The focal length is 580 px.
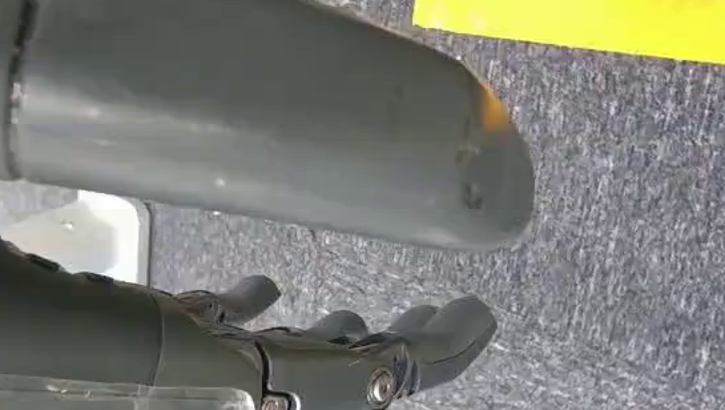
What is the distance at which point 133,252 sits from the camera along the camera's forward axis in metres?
1.117

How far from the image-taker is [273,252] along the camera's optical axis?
90.7cm

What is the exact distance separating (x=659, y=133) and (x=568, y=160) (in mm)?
89

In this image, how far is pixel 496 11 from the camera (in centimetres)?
61.6

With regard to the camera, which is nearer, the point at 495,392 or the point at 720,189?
the point at 720,189

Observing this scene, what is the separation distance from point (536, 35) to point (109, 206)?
904 millimetres

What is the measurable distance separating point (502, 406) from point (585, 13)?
451mm

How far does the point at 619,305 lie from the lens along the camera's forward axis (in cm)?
59.4

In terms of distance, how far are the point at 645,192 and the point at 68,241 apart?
1080mm

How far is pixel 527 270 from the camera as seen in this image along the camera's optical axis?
65.0 centimetres

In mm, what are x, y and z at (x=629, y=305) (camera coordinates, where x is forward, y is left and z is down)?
(588, -265, 99)

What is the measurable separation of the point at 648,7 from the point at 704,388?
0.359m

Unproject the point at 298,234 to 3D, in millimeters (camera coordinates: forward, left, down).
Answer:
(867, 97, 44)

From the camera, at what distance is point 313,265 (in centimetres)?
85.6

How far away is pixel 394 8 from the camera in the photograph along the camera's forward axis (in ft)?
2.274

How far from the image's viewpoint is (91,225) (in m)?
1.181

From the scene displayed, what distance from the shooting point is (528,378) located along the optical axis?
2.206 ft

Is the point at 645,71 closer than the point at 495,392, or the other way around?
the point at 645,71

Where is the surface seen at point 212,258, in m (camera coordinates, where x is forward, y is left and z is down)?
(1.002, 0.263, 0.093)

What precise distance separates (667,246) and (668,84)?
0.498 feet

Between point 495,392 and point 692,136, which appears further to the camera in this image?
point 495,392
